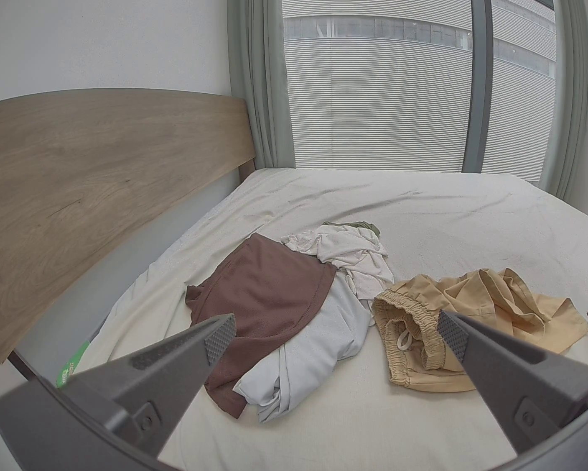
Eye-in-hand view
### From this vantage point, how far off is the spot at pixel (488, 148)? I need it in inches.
42.9

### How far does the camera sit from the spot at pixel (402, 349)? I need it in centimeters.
30.9

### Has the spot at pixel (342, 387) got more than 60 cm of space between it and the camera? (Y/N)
N

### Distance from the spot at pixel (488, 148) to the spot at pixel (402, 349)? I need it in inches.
65.2

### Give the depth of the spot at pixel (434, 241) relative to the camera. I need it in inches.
22.1

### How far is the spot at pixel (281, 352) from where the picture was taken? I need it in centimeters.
30.3

